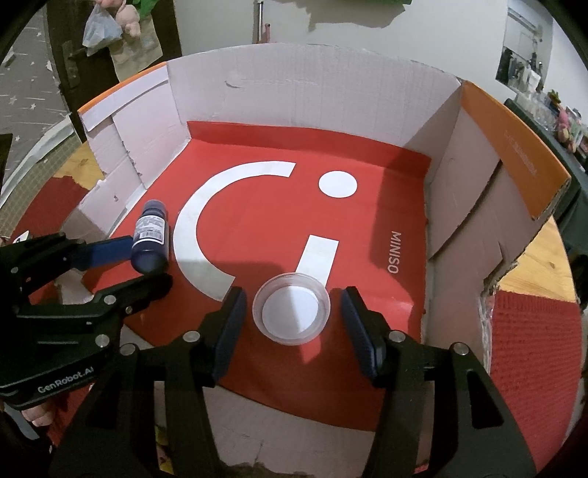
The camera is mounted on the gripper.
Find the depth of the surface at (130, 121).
Roughly 15.1 centimeters from the viewpoint.
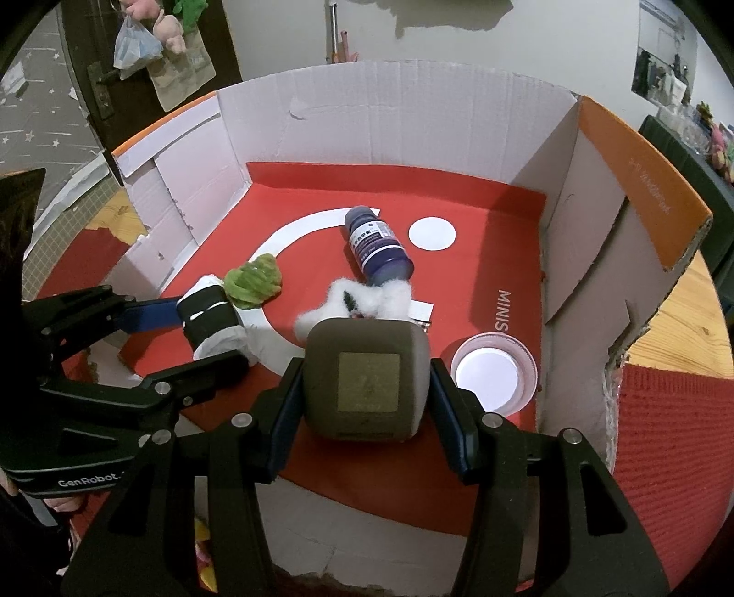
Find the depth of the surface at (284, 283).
Roughly 17.5 centimeters from the viewpoint.
